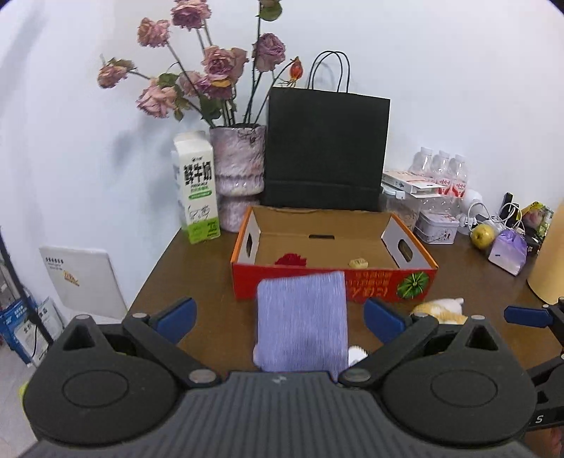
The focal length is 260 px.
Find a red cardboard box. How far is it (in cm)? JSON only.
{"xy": [328, 237], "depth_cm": 59.2}
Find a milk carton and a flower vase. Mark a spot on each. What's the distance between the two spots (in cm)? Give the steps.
Milk carton: pixel (192, 158), depth ≈ 47.4 cm
Flower vase: pixel (238, 147), depth ≈ 50.0 cm
Offset in the image plane ≈ 8.9 cm
Depth offset = 50.0 − 47.4 = 2.6 cm
Straight-line distance = √(offset in the image plane² + depth offset²) = √(8.9² + 2.6²) = 9.3 cm
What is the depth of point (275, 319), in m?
0.265
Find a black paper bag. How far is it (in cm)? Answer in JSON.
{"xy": [326, 140], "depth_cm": 51.1}
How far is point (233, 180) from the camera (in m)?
0.530
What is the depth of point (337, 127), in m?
0.497
